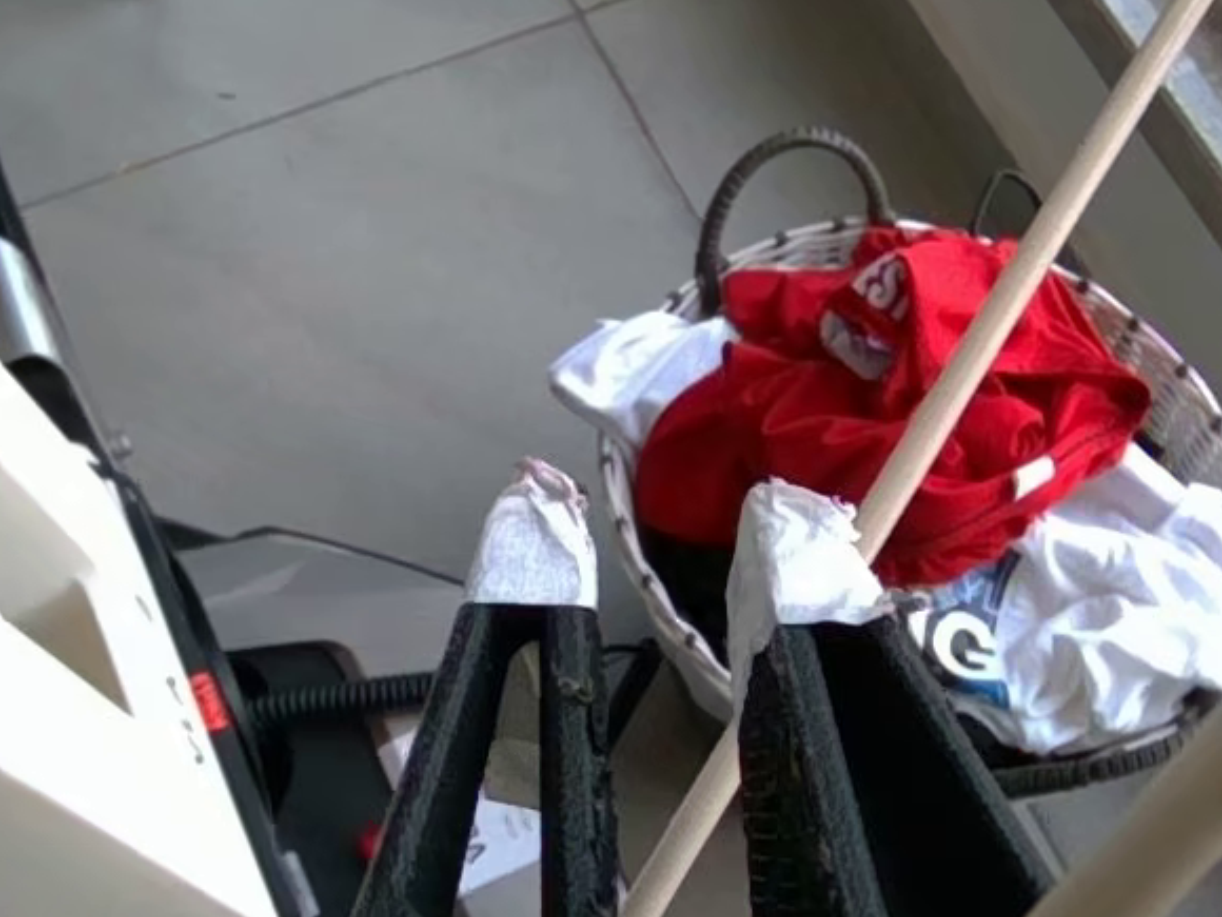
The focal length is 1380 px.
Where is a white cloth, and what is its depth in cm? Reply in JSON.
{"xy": [620, 374], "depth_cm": 79.5}
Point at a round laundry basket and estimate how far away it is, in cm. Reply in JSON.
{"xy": [1191, 441], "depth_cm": 79.9}
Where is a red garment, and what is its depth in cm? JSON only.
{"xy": [789, 416], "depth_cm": 71.9}
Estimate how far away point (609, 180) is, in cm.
123.9
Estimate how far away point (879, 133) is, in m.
1.247
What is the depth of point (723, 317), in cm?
81.4
